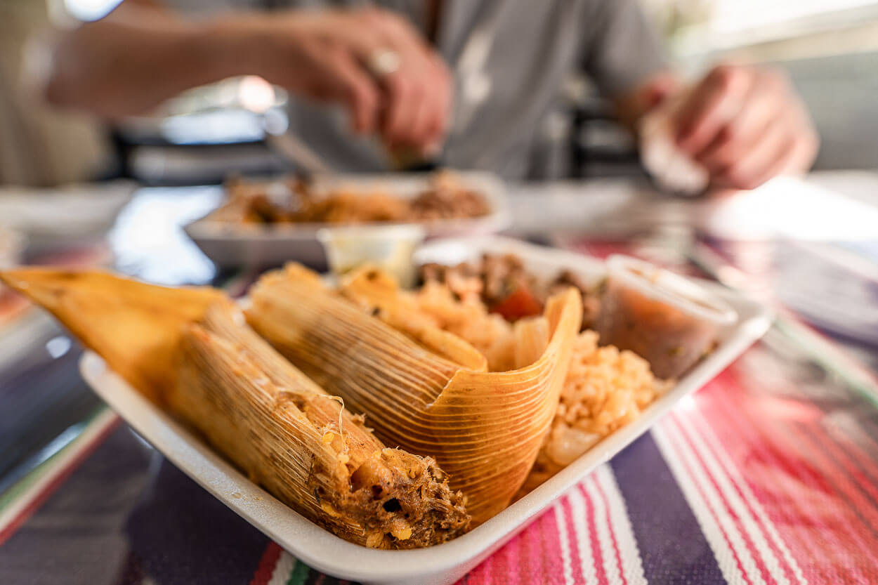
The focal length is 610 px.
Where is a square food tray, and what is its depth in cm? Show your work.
Position in the image: (305, 234)
Edge pixels: (199, 245), (505, 192)
Apparent span = √((505 - 199)² + (245 - 192)²) = 311 px
Real span ≈ 21.5 cm
Depth = focal length · real span / apparent span = 610 · 21.5 / 311 = 42.2 cm
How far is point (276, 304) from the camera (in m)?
0.241
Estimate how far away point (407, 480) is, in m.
0.160
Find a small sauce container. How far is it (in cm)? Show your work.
Position in the image: (659, 315)
Edge pixels: (604, 289), (713, 343)
Apparent span = √((713 - 604)² + (343 - 289)²) = 122 px
Real span ≈ 4.9 cm
Depth = focal length · real span / apparent span = 610 · 4.9 / 122 = 24.5 cm
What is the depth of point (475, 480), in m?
0.178
